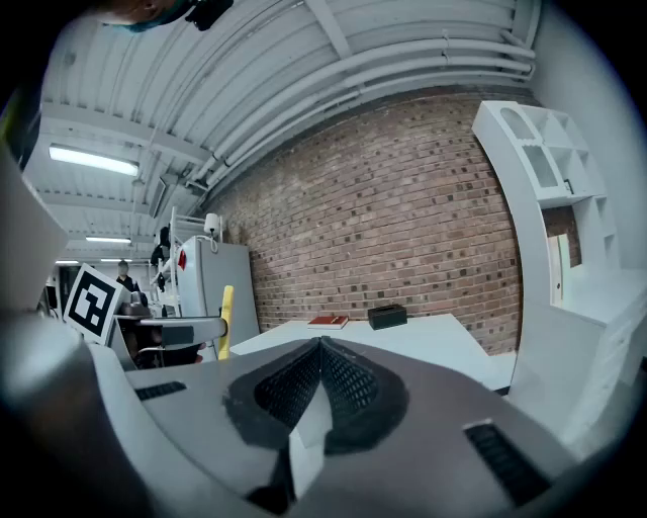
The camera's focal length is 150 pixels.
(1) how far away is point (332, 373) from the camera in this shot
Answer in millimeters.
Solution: 87 millimeters
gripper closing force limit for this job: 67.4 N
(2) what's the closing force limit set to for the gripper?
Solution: the gripper's closing force limit is 67.4 N.
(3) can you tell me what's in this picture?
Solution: it's a fisheye view from a gripper in a workshop-like room, with a brick wall, a white table holding a dark box-like item and a flat red item, a white shelf unit on the right, and a person in the background on the left.
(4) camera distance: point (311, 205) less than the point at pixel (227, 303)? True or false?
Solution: False
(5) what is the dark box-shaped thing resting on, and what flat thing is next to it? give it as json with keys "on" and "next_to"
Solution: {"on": "white table", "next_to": "flat red item"}
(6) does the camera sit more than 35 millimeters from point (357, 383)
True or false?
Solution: True
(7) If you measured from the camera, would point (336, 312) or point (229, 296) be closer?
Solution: Point (229, 296)
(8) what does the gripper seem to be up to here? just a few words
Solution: holding something thin and white
